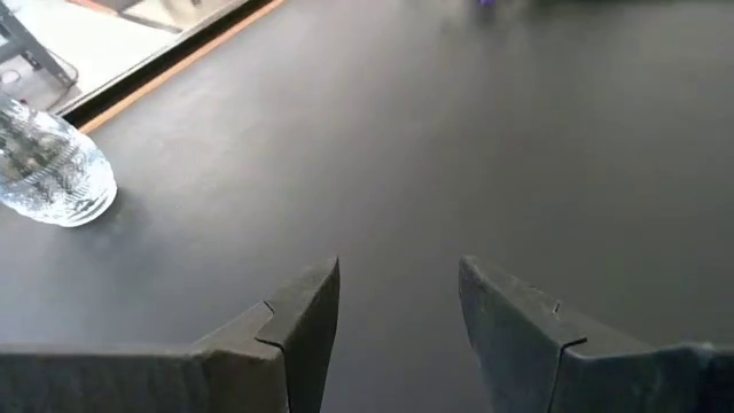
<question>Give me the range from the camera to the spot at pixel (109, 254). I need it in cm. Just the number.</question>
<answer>28.4</answer>
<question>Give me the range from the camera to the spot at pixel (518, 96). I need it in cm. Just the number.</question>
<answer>30.9</answer>
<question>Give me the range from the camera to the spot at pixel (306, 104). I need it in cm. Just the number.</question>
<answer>35.8</answer>
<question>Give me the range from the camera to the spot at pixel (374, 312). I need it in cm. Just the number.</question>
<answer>21.6</answer>
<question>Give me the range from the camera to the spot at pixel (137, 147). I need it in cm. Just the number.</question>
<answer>36.8</answer>
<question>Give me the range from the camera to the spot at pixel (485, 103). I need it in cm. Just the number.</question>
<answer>31.1</answer>
